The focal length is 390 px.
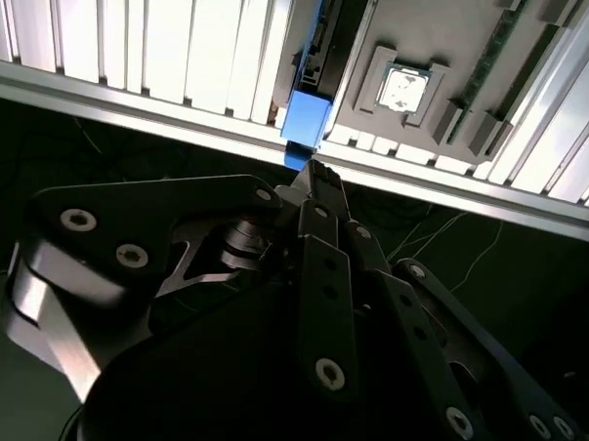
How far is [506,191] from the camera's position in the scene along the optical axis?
38.8cm

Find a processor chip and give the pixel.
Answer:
[400,88]

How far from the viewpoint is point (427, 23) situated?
304 millimetres

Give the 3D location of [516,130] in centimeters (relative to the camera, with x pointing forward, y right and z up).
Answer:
(35.3, 20.3, 8.3)

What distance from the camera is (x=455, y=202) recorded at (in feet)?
1.304

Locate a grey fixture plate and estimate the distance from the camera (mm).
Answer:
[464,40], 309 mm

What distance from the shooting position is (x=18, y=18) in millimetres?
322

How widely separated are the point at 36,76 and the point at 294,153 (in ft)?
0.975

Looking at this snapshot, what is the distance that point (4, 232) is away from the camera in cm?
149.6

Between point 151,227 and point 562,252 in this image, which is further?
point 562,252

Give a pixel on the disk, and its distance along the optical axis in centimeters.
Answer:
(308, 116), 19.5 centimeters

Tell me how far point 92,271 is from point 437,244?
149.0 centimetres

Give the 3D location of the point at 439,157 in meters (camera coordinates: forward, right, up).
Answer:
(0.372, 0.139, 0.061)

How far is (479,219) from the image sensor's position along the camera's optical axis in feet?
4.521

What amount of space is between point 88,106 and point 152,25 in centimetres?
10.3

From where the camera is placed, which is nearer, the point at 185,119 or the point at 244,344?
the point at 244,344

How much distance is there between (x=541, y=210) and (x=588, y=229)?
0.180ft

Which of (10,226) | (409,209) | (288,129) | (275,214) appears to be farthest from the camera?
(10,226)

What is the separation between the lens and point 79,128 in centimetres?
125.2

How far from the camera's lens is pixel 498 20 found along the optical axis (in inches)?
11.77
